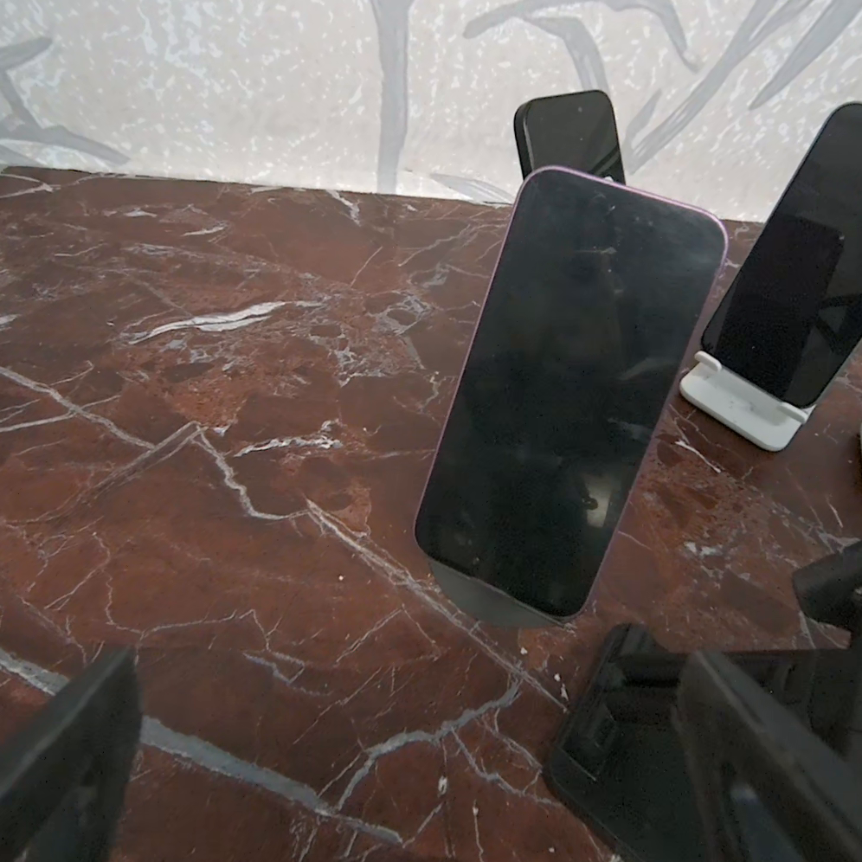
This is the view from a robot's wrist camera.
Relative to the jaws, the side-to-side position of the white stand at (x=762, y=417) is 21.4 cm to the right.
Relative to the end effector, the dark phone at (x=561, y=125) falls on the right.
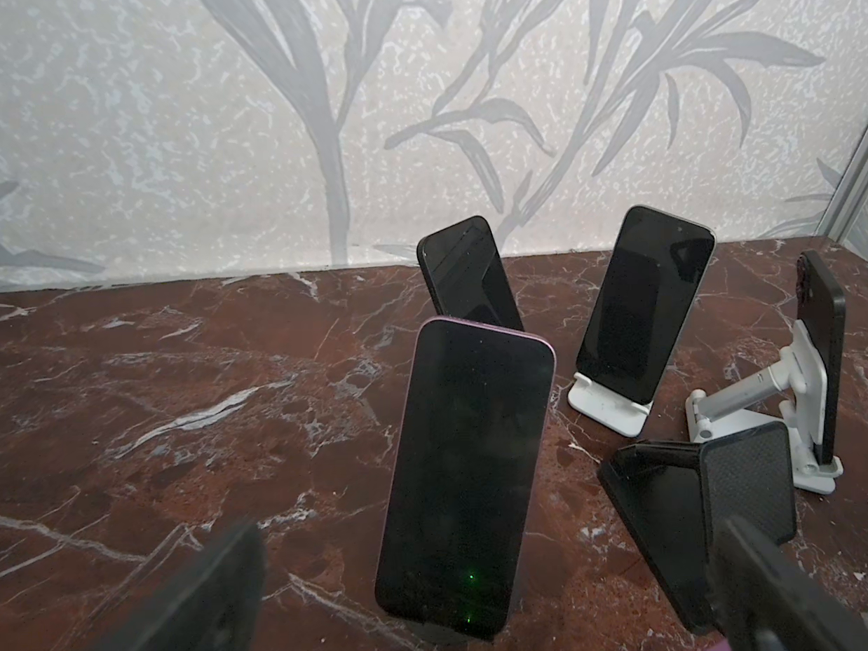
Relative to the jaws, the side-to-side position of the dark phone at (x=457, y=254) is 2.2 cm to the left.
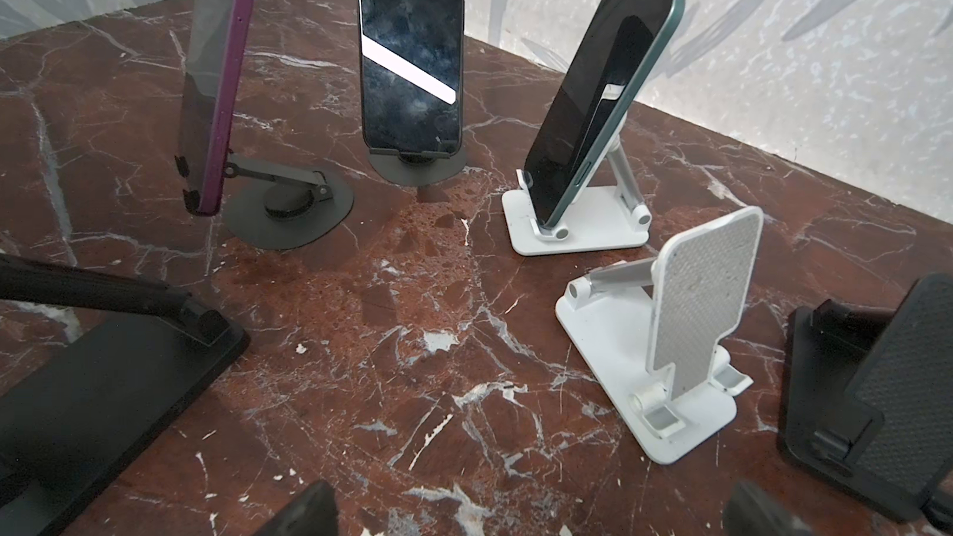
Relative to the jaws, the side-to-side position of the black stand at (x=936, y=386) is 18.3 cm to the right.
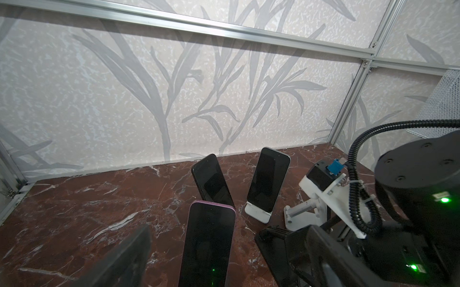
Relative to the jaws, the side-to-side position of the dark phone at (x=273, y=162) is 10.7 cm to the right.
